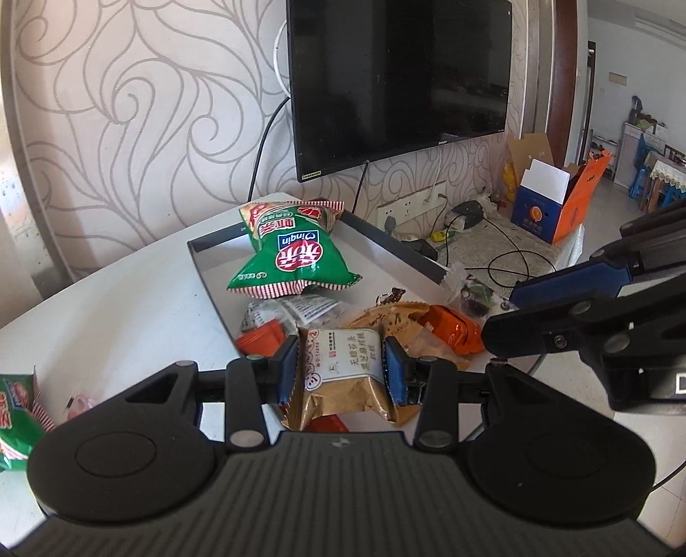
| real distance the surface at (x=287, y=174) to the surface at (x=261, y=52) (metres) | 0.257 |
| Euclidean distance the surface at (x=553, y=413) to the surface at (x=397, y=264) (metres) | 0.247 |
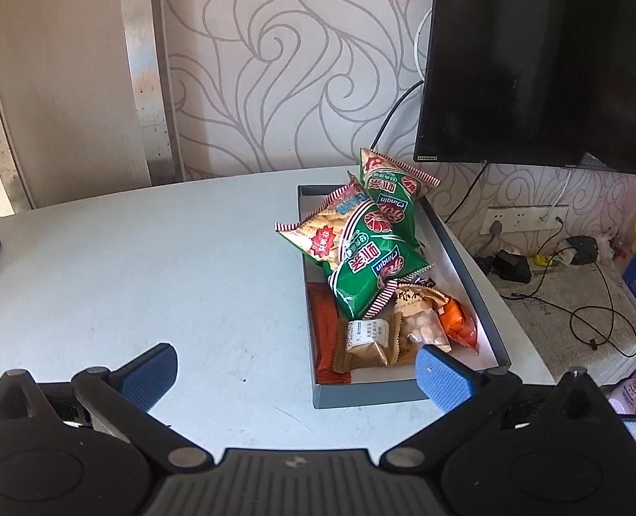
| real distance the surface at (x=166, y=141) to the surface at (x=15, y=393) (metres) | 0.590 |
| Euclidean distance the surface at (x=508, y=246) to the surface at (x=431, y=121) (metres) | 0.571 |
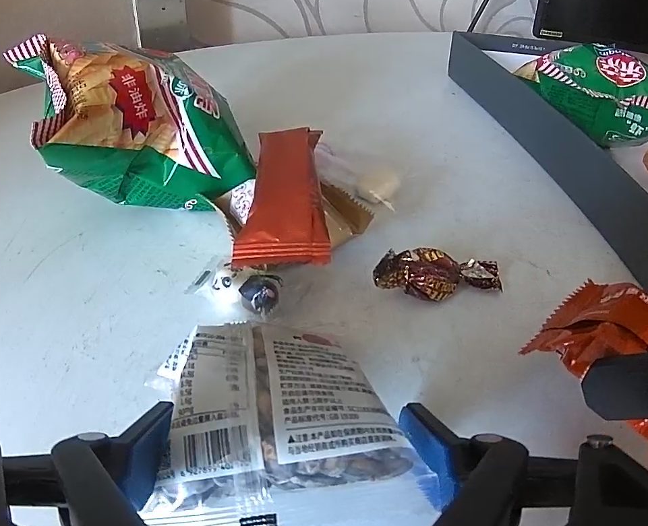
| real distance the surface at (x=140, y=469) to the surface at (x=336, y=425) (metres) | 0.050 |
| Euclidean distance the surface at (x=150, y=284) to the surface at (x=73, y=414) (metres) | 0.069 |
